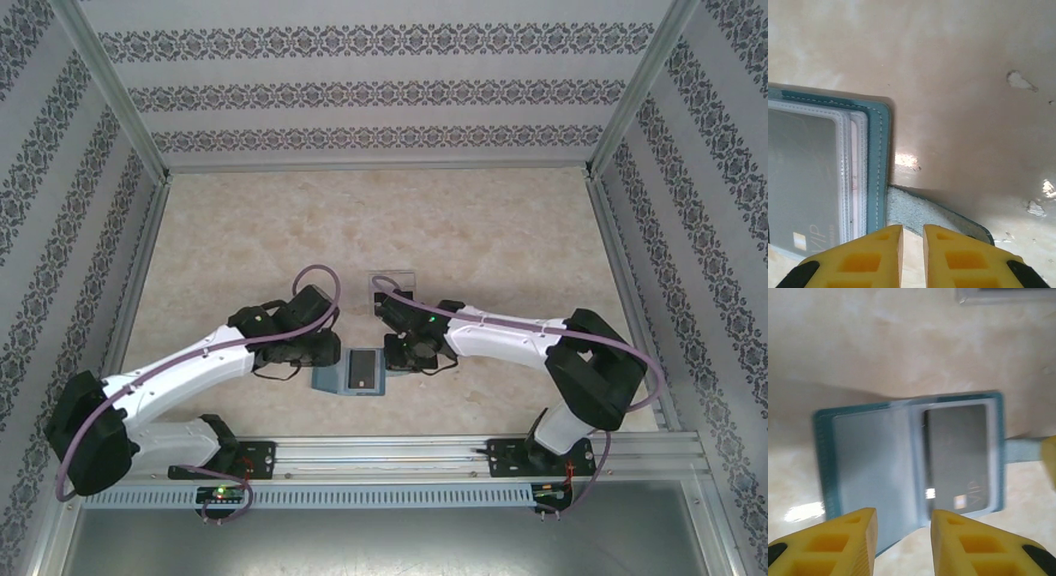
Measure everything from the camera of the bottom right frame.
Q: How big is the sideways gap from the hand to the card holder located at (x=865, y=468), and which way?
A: 27 mm left
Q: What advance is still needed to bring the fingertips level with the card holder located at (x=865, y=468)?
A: roughly 66 mm
